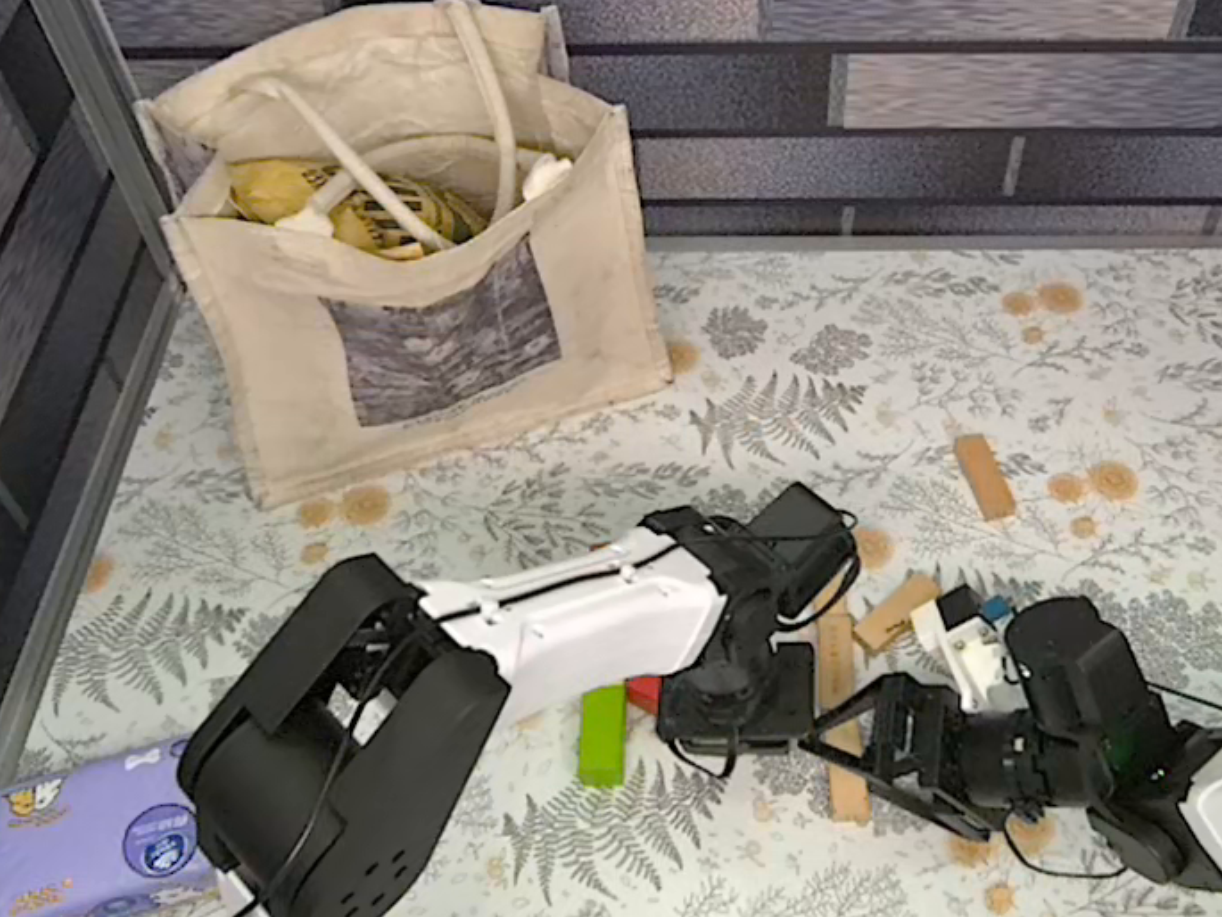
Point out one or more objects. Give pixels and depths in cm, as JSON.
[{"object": "natural block with engraved numbers", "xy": [839, 648], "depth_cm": 96.1}, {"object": "green wooden block", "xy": [603, 712], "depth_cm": 91.4}, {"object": "purple white small box", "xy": [66, 851], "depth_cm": 82.4}, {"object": "rightmost natural wooden block", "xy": [983, 471], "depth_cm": 107.2}, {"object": "beige canvas tote bag", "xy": [402, 231], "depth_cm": 91.2}, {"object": "yellow items inside bag", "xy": [266, 191], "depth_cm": 92.3}]
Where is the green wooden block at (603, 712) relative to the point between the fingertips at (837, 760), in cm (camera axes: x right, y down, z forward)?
-16.2, -2.1, 4.4
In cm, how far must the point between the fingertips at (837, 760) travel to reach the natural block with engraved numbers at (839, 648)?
10.7
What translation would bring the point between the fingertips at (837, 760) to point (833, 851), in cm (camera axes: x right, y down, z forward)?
-0.2, 6.3, 0.6
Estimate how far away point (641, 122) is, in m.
1.175
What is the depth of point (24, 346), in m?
1.018
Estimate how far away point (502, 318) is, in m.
0.952
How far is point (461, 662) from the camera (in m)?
0.506
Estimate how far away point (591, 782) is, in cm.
90.7
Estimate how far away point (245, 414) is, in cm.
98.6
